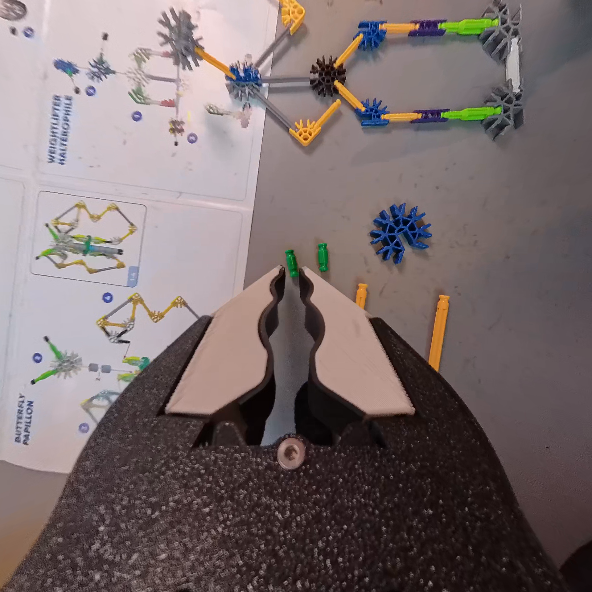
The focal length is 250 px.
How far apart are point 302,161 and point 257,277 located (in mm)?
82

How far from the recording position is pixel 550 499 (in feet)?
0.546

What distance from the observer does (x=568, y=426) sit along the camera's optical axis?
6.53 inches

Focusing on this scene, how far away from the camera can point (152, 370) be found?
0.244ft

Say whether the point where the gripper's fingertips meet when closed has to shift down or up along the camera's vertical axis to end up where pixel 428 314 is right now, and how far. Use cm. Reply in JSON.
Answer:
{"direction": "down", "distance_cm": 2.7}

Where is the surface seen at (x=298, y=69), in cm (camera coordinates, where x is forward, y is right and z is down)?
(16.2, 0.2, -14.7)

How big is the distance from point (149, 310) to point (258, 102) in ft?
0.507

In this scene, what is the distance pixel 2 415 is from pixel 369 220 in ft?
0.893

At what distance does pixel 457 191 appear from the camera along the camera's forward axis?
0.164 m

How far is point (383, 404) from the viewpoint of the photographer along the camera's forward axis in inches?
2.59

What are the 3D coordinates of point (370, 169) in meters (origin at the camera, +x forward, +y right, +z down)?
(0.163, 0.049, -0.083)

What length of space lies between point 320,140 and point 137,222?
132 mm

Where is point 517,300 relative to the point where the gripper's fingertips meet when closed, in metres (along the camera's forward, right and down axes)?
(0.012, 0.147, 0.017)

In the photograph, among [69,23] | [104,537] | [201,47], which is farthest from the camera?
[69,23]

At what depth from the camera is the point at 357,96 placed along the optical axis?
0.531 feet

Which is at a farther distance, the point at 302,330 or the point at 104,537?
the point at 302,330

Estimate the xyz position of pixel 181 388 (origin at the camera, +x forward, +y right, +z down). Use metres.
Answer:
(0.069, -0.032, 0.026)

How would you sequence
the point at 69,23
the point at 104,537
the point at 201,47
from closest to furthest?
the point at 104,537
the point at 201,47
the point at 69,23

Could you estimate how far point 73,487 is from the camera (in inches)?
1.98

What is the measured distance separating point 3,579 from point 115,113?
319mm

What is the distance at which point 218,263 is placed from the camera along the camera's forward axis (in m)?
0.165

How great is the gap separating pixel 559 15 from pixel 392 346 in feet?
0.829

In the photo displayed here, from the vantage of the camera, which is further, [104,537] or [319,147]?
[319,147]

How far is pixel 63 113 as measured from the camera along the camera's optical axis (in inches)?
6.31

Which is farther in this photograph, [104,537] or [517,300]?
[517,300]

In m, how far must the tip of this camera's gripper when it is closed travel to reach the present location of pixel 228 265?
0.047

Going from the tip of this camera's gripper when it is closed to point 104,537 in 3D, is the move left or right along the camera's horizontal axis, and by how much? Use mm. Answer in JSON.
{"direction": "left", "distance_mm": 32}
